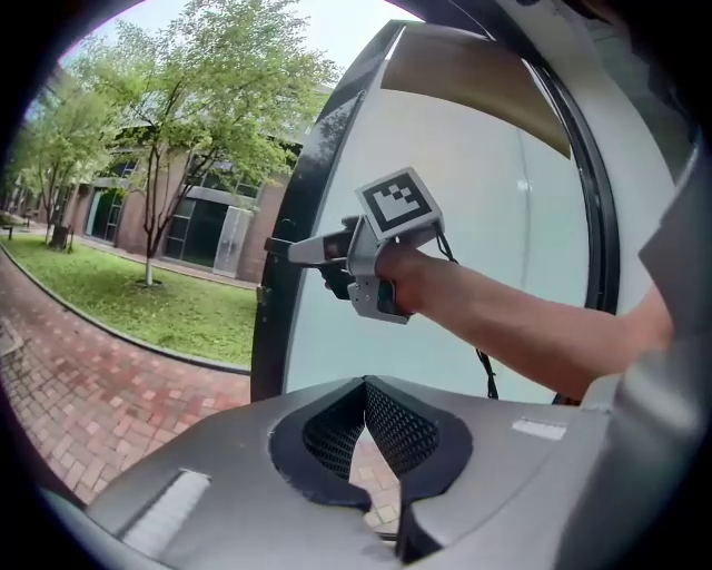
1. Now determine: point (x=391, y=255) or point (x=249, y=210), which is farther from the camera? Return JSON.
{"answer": "point (x=249, y=210)"}
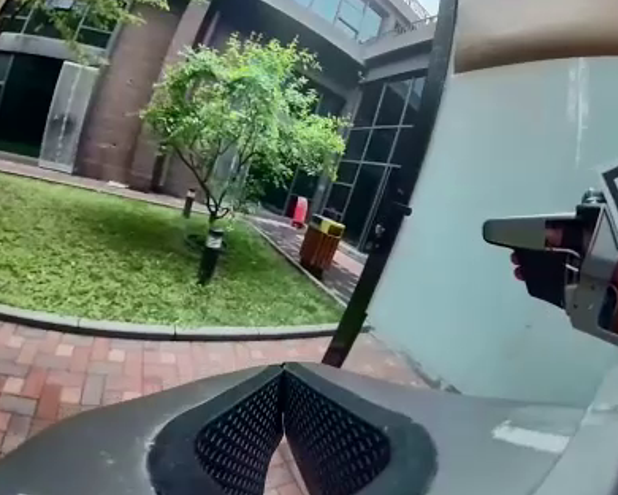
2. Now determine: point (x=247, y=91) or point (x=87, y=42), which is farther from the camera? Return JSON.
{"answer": "point (x=87, y=42)"}
